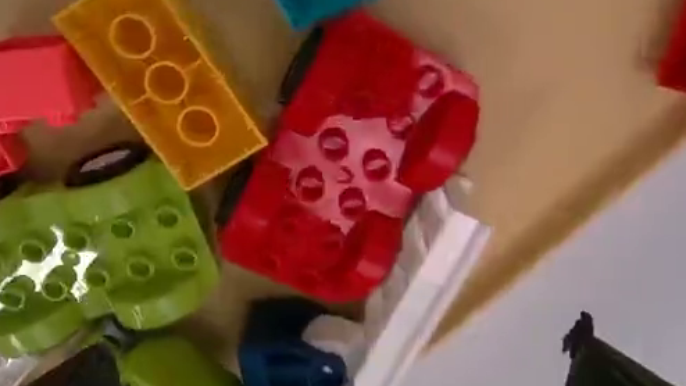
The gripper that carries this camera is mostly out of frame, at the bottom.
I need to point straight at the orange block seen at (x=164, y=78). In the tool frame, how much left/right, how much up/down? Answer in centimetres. Move the gripper 5.5 centimetres left and 2.6 centimetres up.
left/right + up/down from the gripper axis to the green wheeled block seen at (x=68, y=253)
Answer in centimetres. You'd move 9.4 centimetres left and 3.4 centimetres down.
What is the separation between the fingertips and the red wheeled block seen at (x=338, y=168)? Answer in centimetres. The gap is 9.0 centimetres.
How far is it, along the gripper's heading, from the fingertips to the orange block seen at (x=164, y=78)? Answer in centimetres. 9.2 centimetres from the fingertips.
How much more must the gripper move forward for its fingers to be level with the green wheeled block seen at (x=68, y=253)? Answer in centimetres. 8.4 centimetres ahead.
